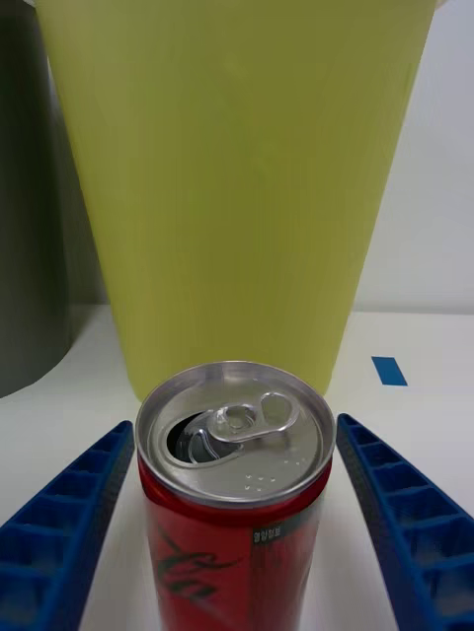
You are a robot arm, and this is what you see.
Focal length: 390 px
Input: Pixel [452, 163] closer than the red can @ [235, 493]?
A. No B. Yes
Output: A.
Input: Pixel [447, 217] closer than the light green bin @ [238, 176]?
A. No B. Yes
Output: A.
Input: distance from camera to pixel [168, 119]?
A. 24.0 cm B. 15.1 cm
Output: B.
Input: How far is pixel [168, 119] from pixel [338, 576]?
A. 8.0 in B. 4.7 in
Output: A.
